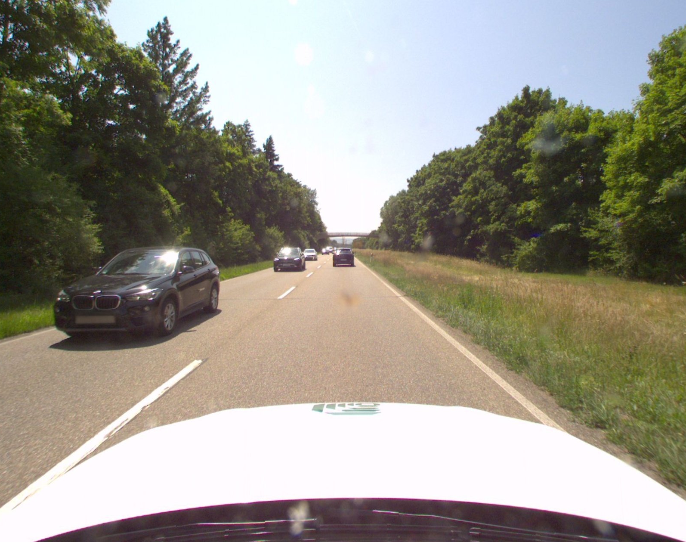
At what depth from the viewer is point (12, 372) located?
546 centimetres

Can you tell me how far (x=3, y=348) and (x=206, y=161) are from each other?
3096 cm

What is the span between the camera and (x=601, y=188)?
93.8 ft

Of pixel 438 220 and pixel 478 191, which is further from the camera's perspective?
pixel 438 220

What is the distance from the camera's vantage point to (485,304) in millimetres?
9795

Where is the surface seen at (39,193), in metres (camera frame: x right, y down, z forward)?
(-10.19, -2.57, 13.79)

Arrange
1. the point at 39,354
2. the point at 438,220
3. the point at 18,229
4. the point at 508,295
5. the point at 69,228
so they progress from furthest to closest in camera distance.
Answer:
1. the point at 438,220
2. the point at 69,228
3. the point at 18,229
4. the point at 508,295
5. the point at 39,354

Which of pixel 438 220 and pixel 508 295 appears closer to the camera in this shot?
pixel 508 295

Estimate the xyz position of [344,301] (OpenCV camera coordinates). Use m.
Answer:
(0.05, 0.84, 11.92)

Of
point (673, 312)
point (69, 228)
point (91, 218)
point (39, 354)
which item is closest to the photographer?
point (39, 354)

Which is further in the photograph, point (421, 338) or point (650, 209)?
point (650, 209)

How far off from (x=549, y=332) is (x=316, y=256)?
47.1 m

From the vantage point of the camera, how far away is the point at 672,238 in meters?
24.2

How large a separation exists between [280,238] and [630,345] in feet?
216

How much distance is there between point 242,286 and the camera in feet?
57.2

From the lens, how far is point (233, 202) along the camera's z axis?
45.3 metres

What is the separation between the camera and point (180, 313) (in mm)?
8087

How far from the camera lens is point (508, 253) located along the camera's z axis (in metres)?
37.7

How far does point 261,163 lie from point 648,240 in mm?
45745

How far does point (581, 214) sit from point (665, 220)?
8.86 m

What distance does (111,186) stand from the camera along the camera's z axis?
21499 millimetres

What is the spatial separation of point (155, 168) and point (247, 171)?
28.3m

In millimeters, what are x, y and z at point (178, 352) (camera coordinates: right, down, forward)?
(-2455, 1182, 6277)
